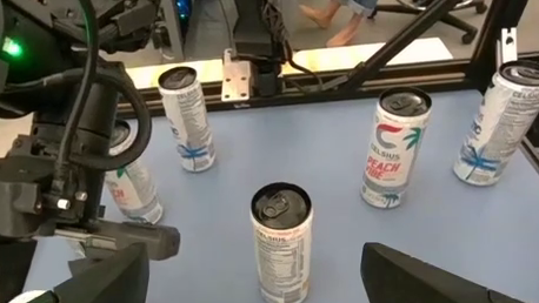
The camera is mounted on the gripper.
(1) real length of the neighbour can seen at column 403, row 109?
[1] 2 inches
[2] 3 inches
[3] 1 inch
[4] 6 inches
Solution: 4
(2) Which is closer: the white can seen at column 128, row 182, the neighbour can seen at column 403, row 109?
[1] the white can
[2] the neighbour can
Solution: 2
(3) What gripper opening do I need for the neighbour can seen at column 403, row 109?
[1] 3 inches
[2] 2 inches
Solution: 2
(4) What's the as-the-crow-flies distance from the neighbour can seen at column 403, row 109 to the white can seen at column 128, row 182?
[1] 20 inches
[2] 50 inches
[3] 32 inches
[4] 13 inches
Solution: 4
